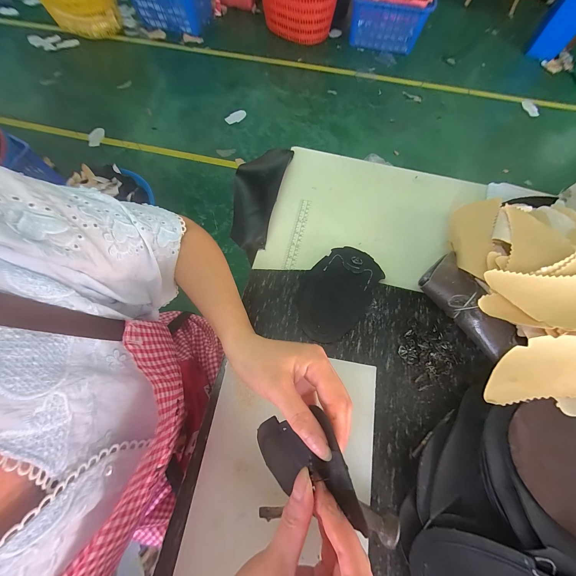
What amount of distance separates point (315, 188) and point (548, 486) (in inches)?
20.05

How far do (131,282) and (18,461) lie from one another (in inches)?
6.55

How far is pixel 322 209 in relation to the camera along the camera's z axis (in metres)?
0.460

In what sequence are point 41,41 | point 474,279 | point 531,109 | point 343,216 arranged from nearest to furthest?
point 474,279 < point 343,216 < point 41,41 < point 531,109

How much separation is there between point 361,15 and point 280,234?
222.9cm

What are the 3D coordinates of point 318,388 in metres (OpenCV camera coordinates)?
(0.024, 0.079, 0.193)

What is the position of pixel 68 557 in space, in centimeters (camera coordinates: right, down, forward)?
(-16.1, 19.8, 17.9)

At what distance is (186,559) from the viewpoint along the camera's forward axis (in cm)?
25.2

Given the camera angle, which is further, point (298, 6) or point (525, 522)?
point (298, 6)

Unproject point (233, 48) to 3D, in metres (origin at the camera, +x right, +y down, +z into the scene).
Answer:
(-0.341, -1.493, 1.521)

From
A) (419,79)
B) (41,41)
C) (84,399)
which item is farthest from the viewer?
(419,79)

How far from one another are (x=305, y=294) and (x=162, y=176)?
137.5 centimetres

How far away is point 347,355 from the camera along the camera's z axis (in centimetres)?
35.0

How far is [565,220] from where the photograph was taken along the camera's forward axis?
366 mm

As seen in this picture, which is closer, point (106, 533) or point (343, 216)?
point (106, 533)

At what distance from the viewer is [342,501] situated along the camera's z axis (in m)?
0.167

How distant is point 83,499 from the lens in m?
0.180

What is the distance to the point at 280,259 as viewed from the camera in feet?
1.366

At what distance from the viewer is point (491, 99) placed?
168.4 centimetres

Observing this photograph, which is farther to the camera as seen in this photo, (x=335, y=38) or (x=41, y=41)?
(x=335, y=38)

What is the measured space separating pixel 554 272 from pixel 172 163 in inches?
63.69

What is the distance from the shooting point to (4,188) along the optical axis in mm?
169

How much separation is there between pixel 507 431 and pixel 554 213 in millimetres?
339
